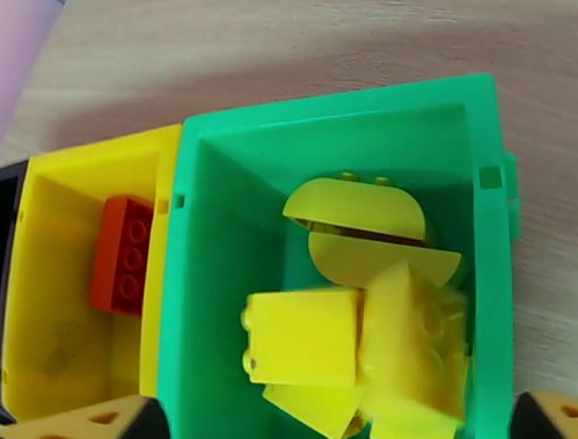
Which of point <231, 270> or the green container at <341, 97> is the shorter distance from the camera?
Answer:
The green container at <341, 97>, by the look of it.
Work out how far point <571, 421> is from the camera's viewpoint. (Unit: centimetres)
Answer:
7.1 centimetres.
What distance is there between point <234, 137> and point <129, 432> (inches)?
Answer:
roughly 4.9 inches
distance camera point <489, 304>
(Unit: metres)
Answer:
That's 0.124 metres.
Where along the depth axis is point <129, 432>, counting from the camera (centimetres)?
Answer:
Around 7.9 centimetres.
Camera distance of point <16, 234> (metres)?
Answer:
0.235 metres from the camera.
